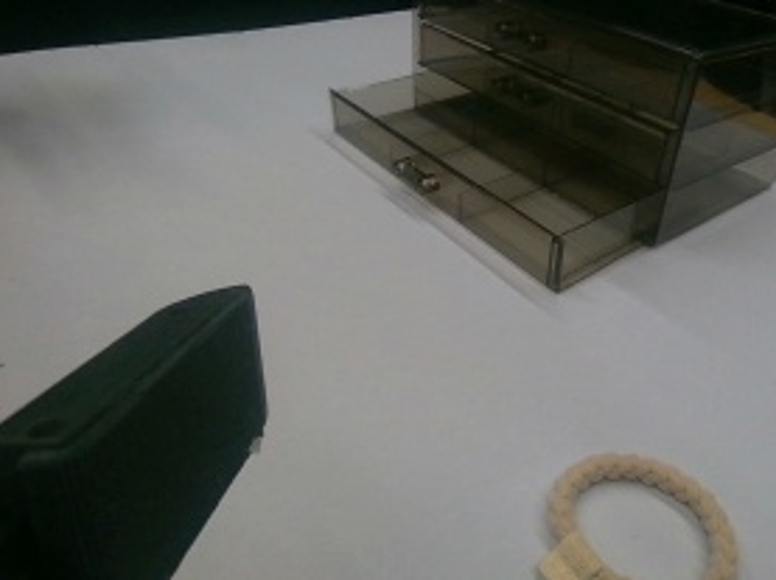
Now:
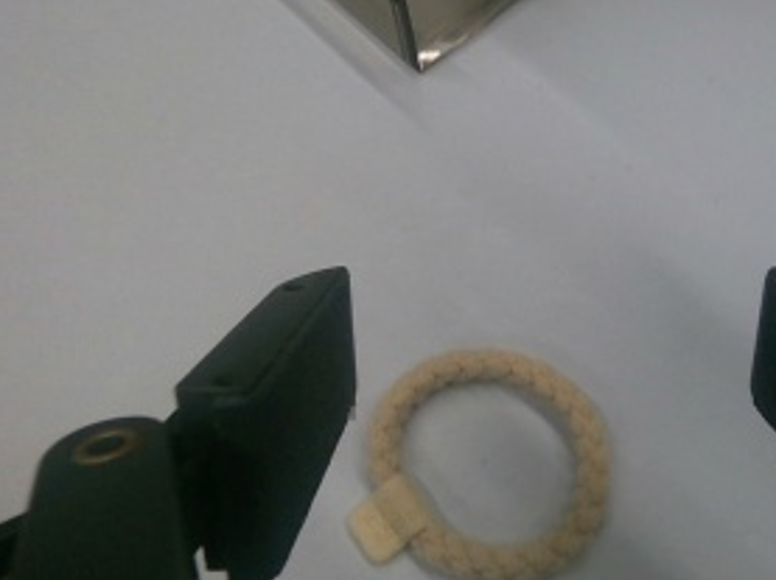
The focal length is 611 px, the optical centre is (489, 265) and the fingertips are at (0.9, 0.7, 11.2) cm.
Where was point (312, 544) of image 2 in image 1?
out of view
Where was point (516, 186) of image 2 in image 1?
[633, 363]
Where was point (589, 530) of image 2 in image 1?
out of view
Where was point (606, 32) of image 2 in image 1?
[680, 281]
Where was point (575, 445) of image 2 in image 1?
[707, 524]
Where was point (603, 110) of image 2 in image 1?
[686, 324]
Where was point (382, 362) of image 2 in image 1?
[554, 461]
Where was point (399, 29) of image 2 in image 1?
[551, 261]
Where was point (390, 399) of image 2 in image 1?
[567, 479]
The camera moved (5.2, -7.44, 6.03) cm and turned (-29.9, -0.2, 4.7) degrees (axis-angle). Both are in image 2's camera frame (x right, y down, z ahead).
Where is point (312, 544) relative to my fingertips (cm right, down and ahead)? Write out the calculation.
In image 1: out of view, so can't triangulate
Depth by eye ≈ 14.2 cm
Right of the camera = (x − centre x) × depth ÷ focal length = (312 − 489) × 14.2 ÷ 611 = -4.1 cm
Down from the camera = (y − centre y) × depth ÷ focal length = (544 − 265) × 14.2 ÷ 611 = 6.5 cm
From the fingertips = (right, down, depth) − fingertips = (-4.1, 6.5, 14.2) − (0.9, 0.7, 11.2) = (-5.0, 5.8, 3.0) cm
If I closed now, would that point be between the fingertips? no
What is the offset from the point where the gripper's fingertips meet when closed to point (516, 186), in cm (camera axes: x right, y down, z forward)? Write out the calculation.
In image 1: (633, 363)
Lens distortion: small
Without the rotation = (633, 363) rotated by (29.9, 0.2, -4.7) degrees = (638, 20)
Shift in y = 20 − 186 = -166 px
Pixels from centre = 20 − 265 = -245 px
Depth = (focal length × move down − pixels from centre × move ahead) ÷ shift = (611 × (-7.44) − (-245) × 6.03) ÷ (-166) = (-4545.84 − (-1477.35)) ÷ (-166) = -3068.49 ÷ (-166) = 18.5 cm
Right of the camera = (x − centre x) × depth ÷ focal length = (516 − 489) × 18.5 ÷ 611 = 0.8 cm
Down from the camera = (y − centre y) × depth ÷ focal length = (186 − 265) × 18.5 ÷ 611 = -2.4 cm
From the fingertips = (right, down, depth) − fingertips = (0.8, -2.4, 18.5) − (0.9, 0.7, 11.2) = (-0.1, -3.1, 7.3) cm
If I closed now, would that point be between the fingertips? no
